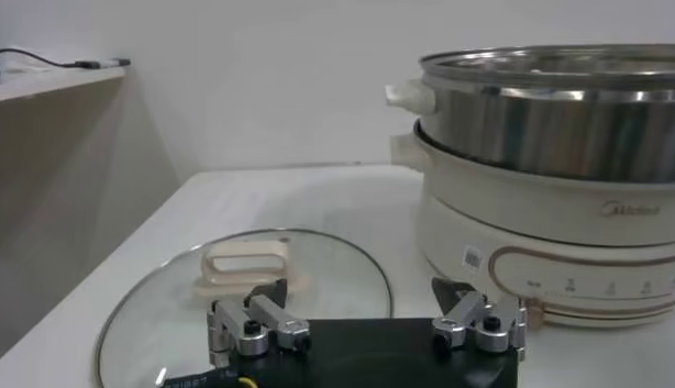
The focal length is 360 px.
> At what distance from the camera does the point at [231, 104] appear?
68.1 cm
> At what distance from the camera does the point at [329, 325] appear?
17.0 cm
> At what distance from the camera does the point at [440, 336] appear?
15.4 cm
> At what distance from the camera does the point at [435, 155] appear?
34.3 cm
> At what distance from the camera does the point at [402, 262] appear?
42.5 cm
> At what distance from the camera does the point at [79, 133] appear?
71.0 cm
